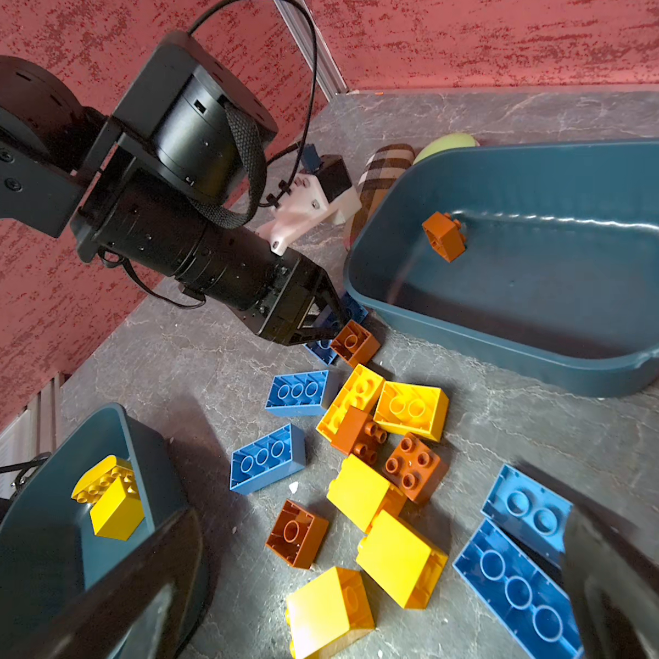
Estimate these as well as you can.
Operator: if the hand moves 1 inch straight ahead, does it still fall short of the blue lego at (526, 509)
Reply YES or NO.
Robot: YES.
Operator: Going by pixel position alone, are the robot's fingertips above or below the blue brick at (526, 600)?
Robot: In the image, the robot's fingertips are above the blue brick at (526, 600).
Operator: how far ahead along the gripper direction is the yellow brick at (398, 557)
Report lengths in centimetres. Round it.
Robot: Estimated 7 centimetres.
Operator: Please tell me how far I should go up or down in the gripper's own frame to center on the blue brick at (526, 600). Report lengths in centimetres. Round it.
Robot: The up/down move of the end effector in its own frame that lines it up with the blue brick at (526, 600) is 12 centimetres down.
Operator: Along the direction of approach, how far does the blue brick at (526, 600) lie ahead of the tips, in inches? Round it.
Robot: Approximately 2 inches.
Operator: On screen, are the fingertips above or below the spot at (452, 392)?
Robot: The fingertips appear below the spot at (452, 392) in the picture.
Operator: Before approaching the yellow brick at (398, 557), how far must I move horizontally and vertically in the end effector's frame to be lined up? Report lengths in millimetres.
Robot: Move the gripper 16 millimetres right and 124 millimetres down.
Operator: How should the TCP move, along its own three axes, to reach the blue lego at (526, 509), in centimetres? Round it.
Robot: Using the gripper's own axes, the move from the fingertips to the blue lego at (526, 509) is 9 centimetres right, 10 centimetres down and 8 centimetres forward.
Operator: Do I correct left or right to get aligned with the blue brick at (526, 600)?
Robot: Going by the photo, right.
